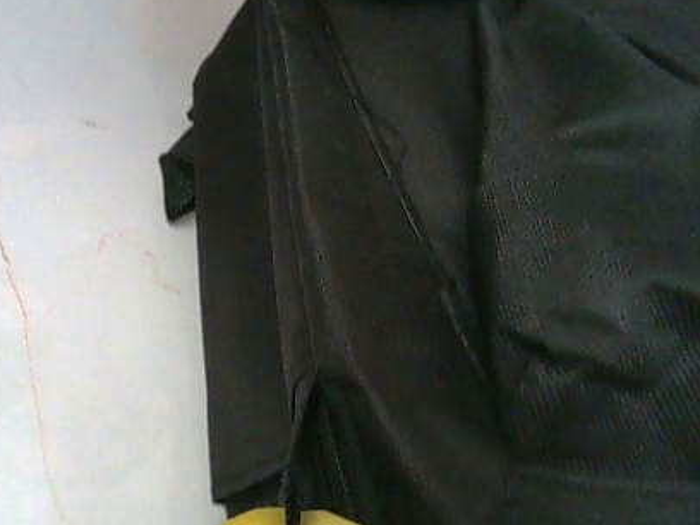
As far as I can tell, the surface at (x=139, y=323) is 232 mm from the camera.
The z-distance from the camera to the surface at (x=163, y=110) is 296 mm.
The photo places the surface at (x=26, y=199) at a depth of 245 mm.
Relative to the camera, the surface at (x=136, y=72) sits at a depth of 304 mm.
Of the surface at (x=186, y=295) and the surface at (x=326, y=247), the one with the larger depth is the surface at (x=186, y=295).
